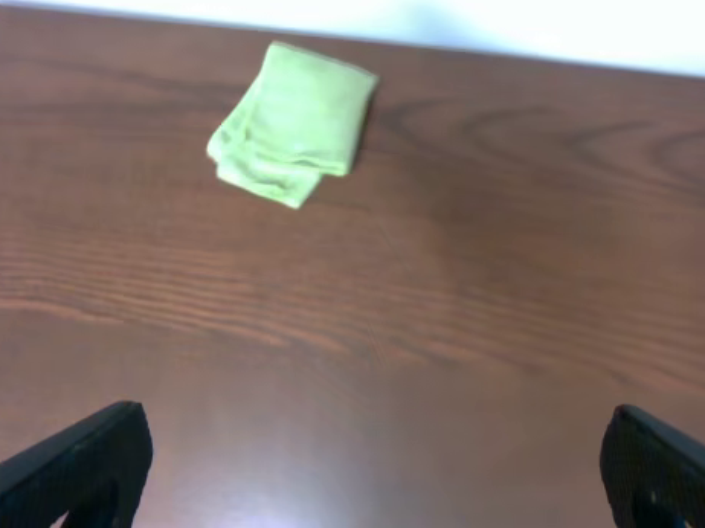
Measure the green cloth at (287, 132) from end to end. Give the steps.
Physical size: about 16.6 cm
Edges: (264, 195), (317, 53)
Size in the image = sqrt((317 - 264)^2 + (195 - 53)^2) = 152 px
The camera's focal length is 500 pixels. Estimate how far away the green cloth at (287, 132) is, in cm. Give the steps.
Distance = focal length * physical size / size in the image = 500 * 16.6 / 152 = 54.6 cm
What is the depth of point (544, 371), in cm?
47.0
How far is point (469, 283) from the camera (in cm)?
49.5
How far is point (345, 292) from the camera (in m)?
0.49
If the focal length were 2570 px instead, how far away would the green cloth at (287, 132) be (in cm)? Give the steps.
Distance = focal length * physical size / size in the image = 2570 * 16.6 / 152 = 280.7 cm
